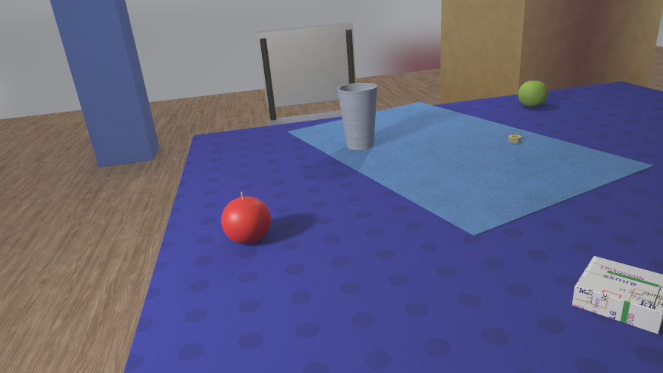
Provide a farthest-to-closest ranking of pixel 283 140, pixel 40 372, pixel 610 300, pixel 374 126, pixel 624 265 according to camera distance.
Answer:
pixel 40 372 → pixel 283 140 → pixel 374 126 → pixel 624 265 → pixel 610 300

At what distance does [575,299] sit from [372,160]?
0.44 metres

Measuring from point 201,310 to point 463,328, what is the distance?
25.3cm

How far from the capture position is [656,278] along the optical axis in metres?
0.43

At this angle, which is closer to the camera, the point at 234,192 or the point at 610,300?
the point at 610,300

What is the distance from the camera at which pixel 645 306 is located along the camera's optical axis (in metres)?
0.40

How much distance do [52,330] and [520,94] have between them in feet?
5.43

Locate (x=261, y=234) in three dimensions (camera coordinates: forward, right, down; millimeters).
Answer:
(581, -85, 59)

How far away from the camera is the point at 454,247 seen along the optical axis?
1.805 feet

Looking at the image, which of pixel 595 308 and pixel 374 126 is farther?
pixel 374 126

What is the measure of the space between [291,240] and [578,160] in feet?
1.57

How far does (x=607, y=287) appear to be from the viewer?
1.399ft

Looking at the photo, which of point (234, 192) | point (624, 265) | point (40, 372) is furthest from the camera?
point (40, 372)

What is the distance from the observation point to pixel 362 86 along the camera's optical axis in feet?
2.92

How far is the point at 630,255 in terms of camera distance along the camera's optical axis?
19.99 inches

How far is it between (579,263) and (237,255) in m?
0.38

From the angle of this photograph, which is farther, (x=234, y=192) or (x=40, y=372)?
(x=40, y=372)

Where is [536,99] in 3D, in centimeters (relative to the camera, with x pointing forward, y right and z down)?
(102.6, 43.9, -18.6)

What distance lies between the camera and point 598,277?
441mm

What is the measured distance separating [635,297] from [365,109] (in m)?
0.53

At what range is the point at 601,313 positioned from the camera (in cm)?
42.5

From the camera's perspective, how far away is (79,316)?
1.71 m

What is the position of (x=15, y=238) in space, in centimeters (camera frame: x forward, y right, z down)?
(232.9, -153.6, 25.3)
